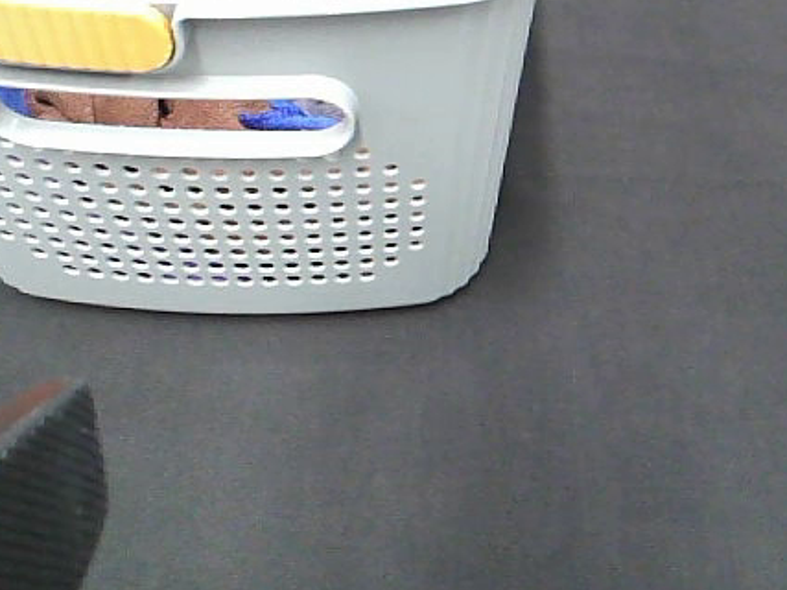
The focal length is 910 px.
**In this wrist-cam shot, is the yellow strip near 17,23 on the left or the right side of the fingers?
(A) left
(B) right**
(A) left

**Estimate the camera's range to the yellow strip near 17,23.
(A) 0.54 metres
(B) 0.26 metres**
(B) 0.26 metres

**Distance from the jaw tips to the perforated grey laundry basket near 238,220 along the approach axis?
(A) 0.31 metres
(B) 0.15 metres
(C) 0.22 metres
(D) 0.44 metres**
(C) 0.22 metres

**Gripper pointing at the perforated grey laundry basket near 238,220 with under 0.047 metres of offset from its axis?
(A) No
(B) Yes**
(A) No

